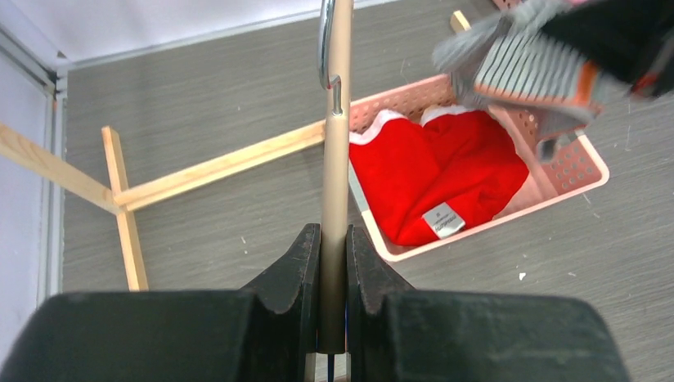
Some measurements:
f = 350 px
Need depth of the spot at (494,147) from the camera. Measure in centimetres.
45.2 centimetres, roughly.
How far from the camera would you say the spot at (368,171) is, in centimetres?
The depth is 45.6 centimetres.
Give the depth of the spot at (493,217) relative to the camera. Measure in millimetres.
Maybe 482 millimetres.
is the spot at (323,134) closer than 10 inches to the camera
no
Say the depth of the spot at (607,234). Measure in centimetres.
47.6 centimetres from the camera.
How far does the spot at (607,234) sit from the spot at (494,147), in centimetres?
Around 20.2 centimetres, point to point.
